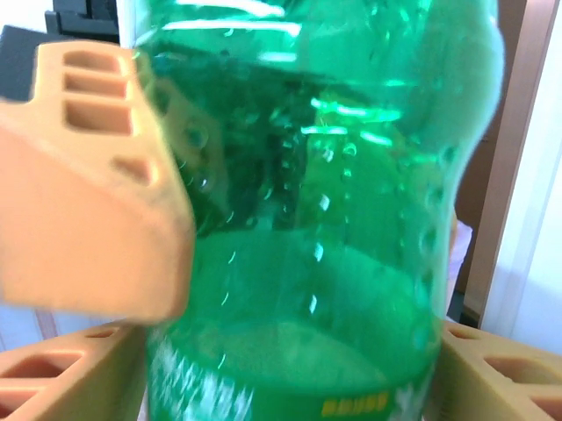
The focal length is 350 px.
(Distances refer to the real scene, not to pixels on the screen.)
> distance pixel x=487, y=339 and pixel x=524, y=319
76.9 cm
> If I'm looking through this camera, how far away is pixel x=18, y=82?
17.1 cm
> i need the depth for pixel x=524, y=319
67.7 cm
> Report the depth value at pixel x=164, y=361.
6.3 cm
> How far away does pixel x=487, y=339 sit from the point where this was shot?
7.6 cm
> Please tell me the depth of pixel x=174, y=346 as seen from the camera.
6.2 cm
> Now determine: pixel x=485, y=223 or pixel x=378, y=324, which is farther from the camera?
pixel x=485, y=223
